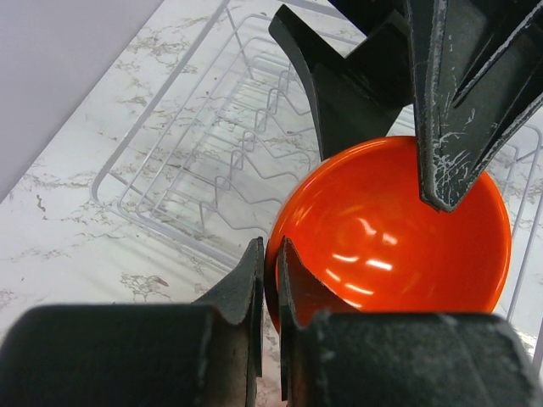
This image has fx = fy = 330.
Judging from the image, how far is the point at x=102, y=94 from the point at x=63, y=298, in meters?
0.302
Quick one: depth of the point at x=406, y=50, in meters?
0.176
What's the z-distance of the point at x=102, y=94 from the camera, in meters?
0.504
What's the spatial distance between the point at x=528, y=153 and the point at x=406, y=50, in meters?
0.337
